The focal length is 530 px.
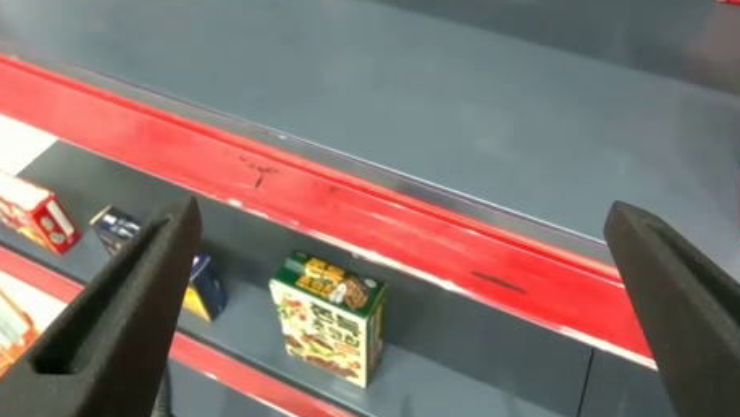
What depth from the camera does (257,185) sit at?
26.8 cm

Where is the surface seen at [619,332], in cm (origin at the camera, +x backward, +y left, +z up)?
(-23.6, -11.2, -5.6)

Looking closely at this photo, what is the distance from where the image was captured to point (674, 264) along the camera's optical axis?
100mm

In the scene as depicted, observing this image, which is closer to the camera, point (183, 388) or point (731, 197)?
point (731, 197)

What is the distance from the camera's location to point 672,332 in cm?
9.7

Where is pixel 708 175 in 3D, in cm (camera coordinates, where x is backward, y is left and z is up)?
(-25.3, -16.2, 1.6)

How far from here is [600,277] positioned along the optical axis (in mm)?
227

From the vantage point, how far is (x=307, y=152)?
261mm

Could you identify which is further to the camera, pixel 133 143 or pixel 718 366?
pixel 133 143

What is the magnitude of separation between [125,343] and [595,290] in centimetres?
20.2

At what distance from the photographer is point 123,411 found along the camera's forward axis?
8.1 cm

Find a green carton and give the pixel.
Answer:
(328, 317)

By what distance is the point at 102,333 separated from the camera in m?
0.08

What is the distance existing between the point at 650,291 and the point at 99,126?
0.916 ft

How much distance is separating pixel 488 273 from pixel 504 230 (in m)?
0.02

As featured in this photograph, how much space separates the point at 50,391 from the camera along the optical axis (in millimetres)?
71
